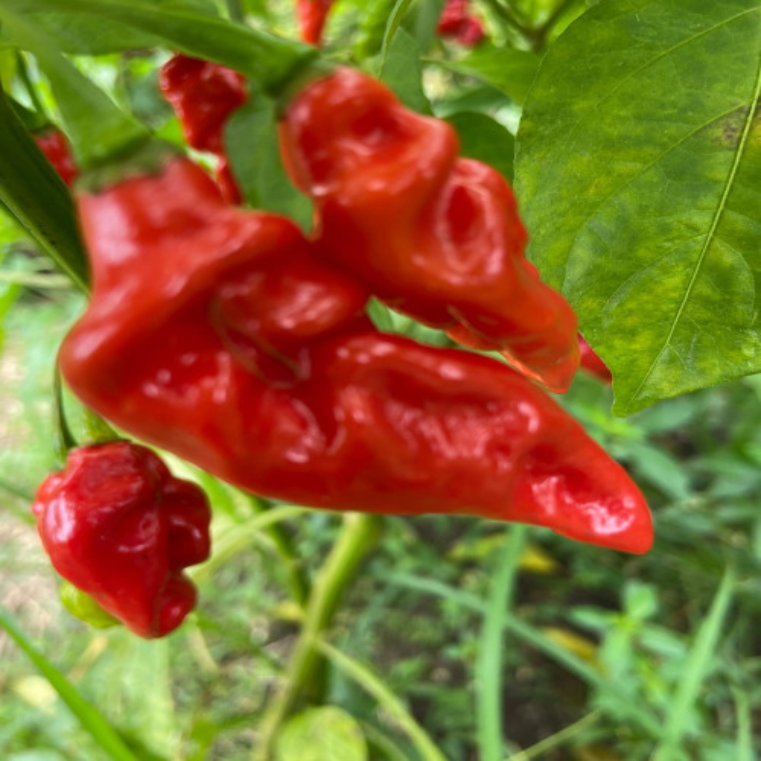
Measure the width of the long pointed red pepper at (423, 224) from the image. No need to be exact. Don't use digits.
Two centimetres
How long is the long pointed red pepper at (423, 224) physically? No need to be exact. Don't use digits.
Five centimetres
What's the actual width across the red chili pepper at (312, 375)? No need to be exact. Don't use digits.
Three centimetres
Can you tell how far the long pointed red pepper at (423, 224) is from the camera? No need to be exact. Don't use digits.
Fifteen centimetres
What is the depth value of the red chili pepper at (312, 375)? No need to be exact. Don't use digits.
Sixteen centimetres
